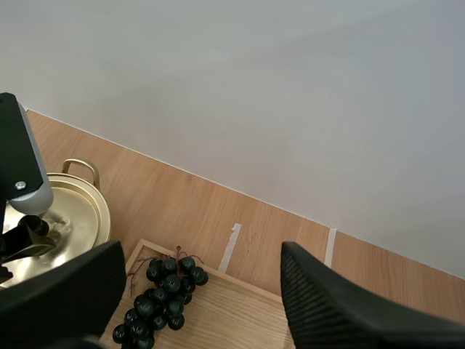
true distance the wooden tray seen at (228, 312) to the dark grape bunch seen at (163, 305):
3.9 inches.
